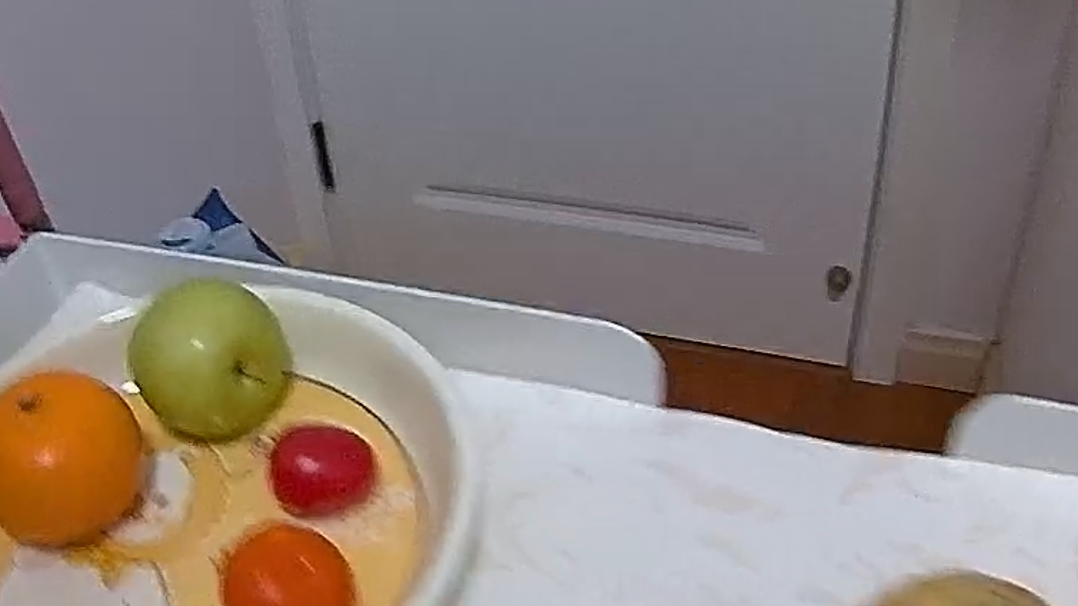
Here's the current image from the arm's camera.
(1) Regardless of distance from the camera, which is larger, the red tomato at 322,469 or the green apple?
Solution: The green apple
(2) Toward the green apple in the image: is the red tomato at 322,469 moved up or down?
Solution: Up
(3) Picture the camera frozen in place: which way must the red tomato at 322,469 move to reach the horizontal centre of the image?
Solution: Right
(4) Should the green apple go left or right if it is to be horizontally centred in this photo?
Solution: Right
